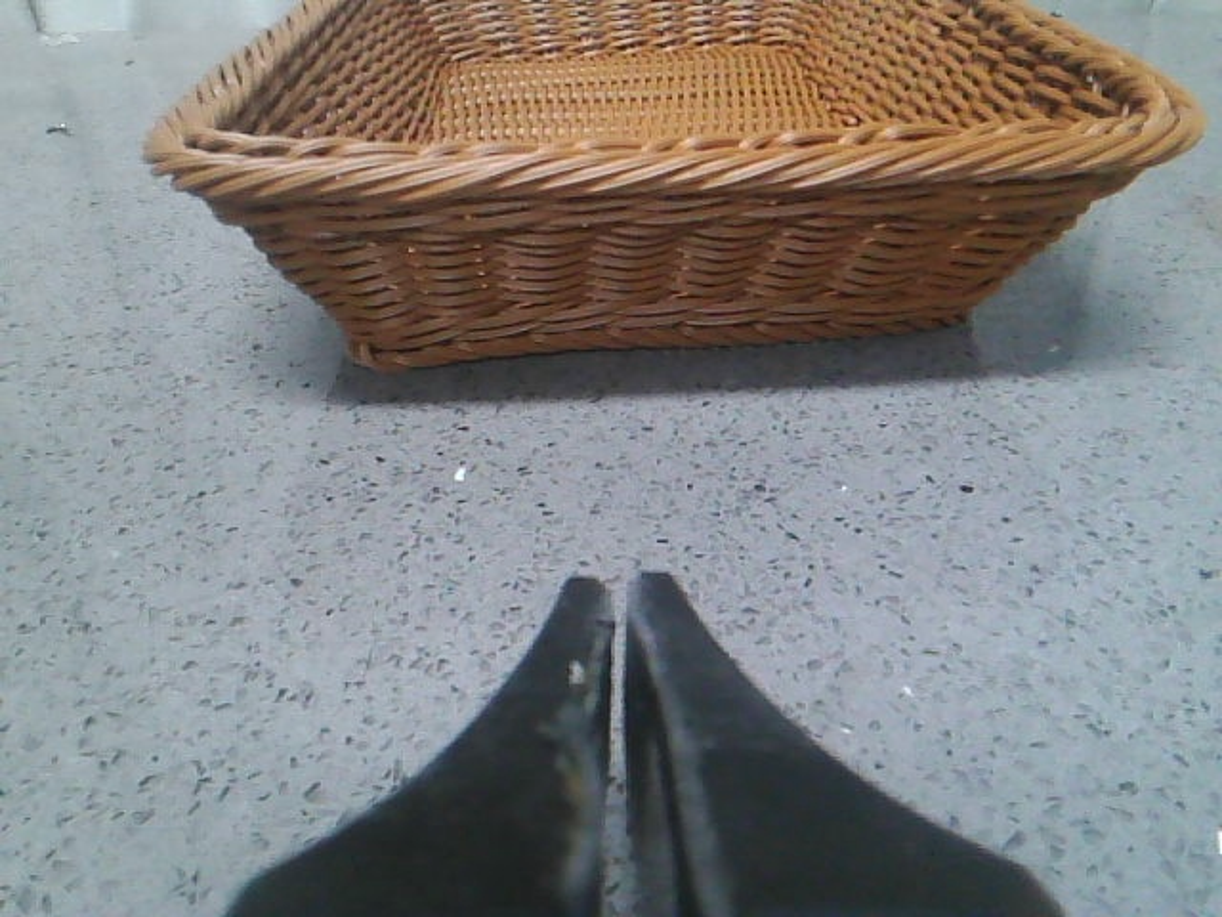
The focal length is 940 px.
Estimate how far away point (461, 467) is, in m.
0.22
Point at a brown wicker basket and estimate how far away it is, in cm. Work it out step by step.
Pixel: (669, 211)
Endpoints: (172, 185), (1129, 185)
Span in pixels = 1129 - 172 = 957 px
True span ~ 21.0 cm
Distance = focal length * true span / span in pixels = 940 * 21.0 / 957 = 20.6 cm
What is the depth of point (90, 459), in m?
0.23
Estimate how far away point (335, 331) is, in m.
0.28
